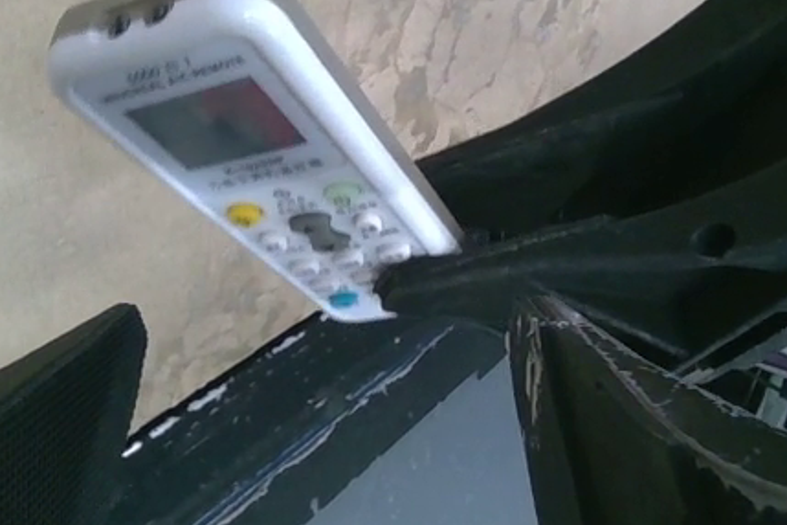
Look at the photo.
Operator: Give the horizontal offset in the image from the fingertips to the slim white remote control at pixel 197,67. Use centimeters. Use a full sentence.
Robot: The horizontal offset in the image from the tool tip to the slim white remote control at pixel 197,67 is 2.3 centimeters left.
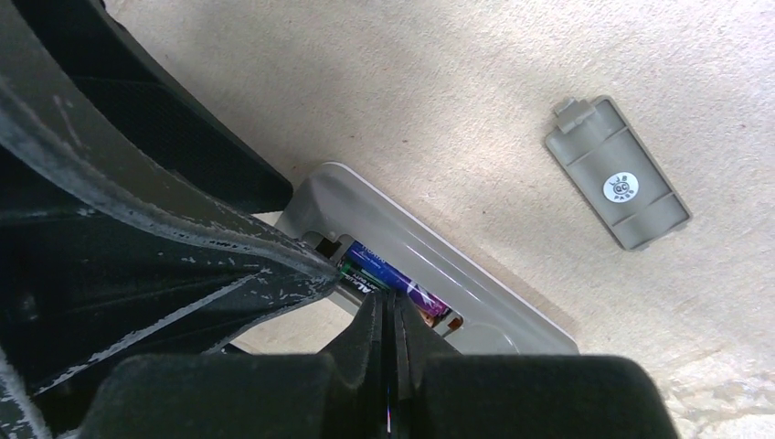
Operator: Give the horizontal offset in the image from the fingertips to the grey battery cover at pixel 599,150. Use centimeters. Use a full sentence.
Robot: The horizontal offset in the image from the tool tip to the grey battery cover at pixel 599,150 is 7.1 centimeters right.
